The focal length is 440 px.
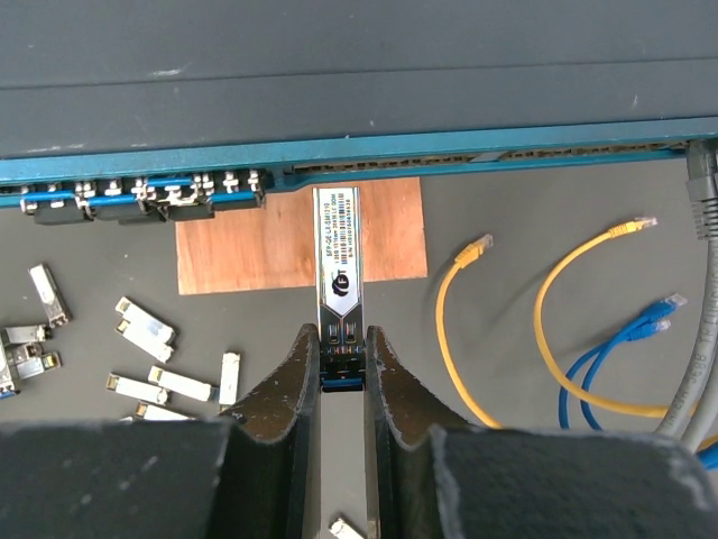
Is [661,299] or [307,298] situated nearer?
[307,298]

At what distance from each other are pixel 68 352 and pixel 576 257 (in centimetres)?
47.3

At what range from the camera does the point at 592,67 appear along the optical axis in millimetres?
115

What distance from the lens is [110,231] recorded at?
389 mm

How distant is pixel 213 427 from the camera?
34 millimetres

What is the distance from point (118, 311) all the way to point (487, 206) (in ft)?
1.147

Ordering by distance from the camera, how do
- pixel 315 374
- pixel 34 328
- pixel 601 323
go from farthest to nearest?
pixel 601 323
pixel 34 328
pixel 315 374

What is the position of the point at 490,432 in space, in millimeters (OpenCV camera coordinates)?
(10, 12, 34)

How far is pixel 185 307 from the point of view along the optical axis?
0.390 metres

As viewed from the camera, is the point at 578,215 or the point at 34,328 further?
the point at 578,215

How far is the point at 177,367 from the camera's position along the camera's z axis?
38.7 centimetres

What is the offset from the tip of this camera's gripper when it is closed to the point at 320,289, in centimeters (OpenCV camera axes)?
(-0.7, -1.6, -2.2)

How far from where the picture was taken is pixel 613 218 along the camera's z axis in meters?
0.427

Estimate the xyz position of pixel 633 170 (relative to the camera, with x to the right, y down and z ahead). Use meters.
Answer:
(0.272, -0.102, 0.431)

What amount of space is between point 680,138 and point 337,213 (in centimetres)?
10.0

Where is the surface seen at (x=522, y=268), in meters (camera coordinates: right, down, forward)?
(0.155, -0.004, 0.417)

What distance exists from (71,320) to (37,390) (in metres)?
0.066

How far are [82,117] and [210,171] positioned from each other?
0.099 ft

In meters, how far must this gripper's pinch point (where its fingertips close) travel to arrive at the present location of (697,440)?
0.146

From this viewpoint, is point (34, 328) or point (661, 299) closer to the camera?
point (34, 328)

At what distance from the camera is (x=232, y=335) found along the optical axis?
0.393 meters

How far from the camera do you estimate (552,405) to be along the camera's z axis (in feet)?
1.359

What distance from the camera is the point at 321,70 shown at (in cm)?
10.8

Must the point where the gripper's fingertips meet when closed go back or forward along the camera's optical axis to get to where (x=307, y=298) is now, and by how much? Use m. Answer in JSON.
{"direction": "forward", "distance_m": 0.250}

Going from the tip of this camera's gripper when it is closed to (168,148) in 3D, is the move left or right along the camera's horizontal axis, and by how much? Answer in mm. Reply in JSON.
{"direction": "left", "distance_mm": 41}

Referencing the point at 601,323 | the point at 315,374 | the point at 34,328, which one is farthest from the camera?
the point at 601,323

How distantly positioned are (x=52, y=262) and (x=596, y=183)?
0.511 meters
